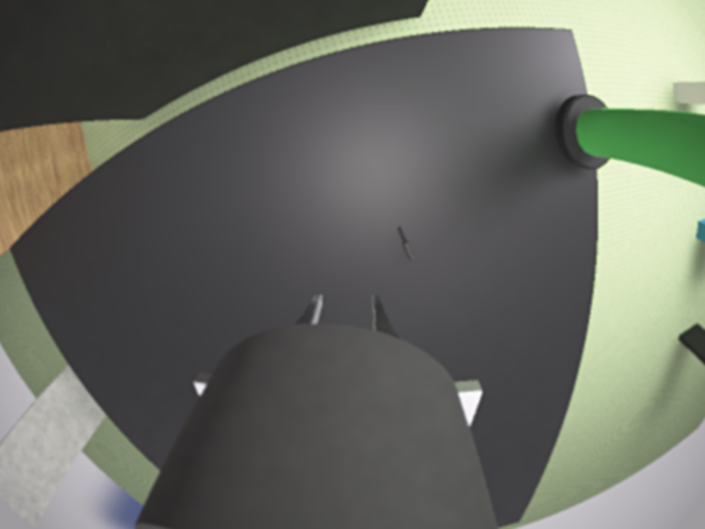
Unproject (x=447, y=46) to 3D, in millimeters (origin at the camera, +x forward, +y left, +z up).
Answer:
(243, -96, 222)

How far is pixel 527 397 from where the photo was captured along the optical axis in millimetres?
426

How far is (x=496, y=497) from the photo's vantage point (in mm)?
601

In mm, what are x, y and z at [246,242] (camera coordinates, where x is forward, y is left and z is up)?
(337, 123, 25)

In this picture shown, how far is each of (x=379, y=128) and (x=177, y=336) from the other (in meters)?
0.402

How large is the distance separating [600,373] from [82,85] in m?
2.585

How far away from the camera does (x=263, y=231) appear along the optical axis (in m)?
0.331

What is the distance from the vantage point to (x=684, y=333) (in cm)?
119.4

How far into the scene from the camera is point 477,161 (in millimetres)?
290

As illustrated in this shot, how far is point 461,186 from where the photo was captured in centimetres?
30.1

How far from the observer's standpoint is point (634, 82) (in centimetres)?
72.4

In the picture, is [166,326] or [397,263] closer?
[397,263]

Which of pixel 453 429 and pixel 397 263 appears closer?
pixel 453 429

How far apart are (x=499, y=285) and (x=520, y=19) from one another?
3.479 feet

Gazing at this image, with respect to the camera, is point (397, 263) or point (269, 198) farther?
point (397, 263)

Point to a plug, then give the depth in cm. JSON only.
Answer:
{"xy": [406, 245], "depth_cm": 32.3}

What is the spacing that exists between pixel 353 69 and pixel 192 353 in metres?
0.443

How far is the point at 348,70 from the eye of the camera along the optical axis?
0.260 m
